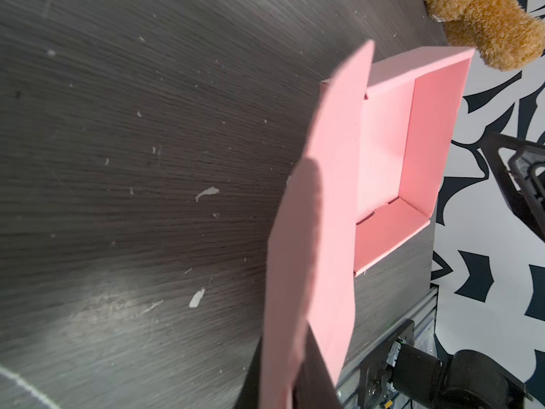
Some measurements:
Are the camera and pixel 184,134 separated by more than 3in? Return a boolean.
True
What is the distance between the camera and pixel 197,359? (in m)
0.166m.
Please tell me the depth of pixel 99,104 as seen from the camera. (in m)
0.115m.
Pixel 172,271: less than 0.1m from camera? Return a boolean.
False
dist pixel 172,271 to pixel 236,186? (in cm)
6.1cm.
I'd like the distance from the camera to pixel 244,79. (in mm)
167mm.
